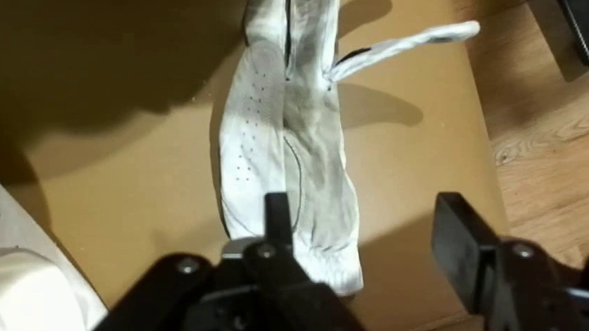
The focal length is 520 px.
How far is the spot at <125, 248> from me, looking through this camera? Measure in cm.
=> 30.0 centimeters
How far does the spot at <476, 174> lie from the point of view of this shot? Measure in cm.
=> 35.1 centimeters
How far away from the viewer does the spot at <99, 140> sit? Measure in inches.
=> 11.3 inches
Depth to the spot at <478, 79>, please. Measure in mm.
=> 850 millimeters
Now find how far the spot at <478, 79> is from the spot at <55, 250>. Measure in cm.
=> 74.1 centimeters
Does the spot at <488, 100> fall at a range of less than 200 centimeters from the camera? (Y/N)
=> Y
